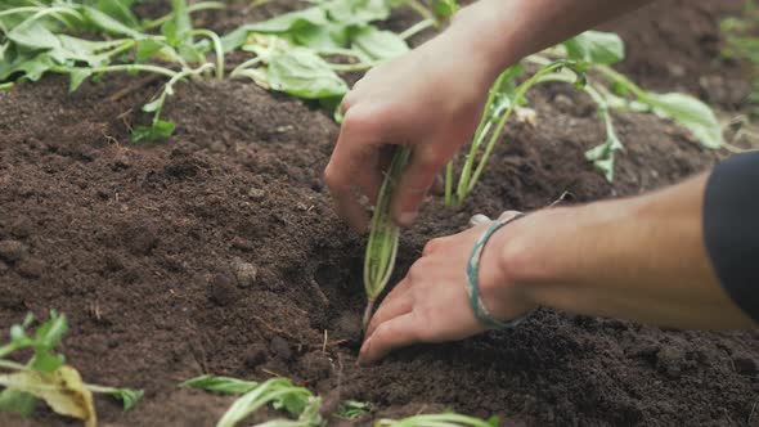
What's the grasp width for the turnip seedling at pixel x=382, y=236 in centimetres? No need to be exact. Number only. -> 2
Report the longest visible dimension of the teal beaded bracelet. Report lengths in centimetres. No need to be exact. Number only. -> 6
Can you measure the turnip seedling at pixel x=382, y=236 to the teal beaded bracelet at pixel x=474, y=279 in centimetres? No need to be exact. Number only. -> 11
Depth to the turnip seedling at pixel x=382, y=236, please. Report lengths in centimetres. No need to be exact. Number only. -> 75
what depth is the teal beaded bracelet at
Report lengths in centimetres. No need to be exact. Number only. -> 65
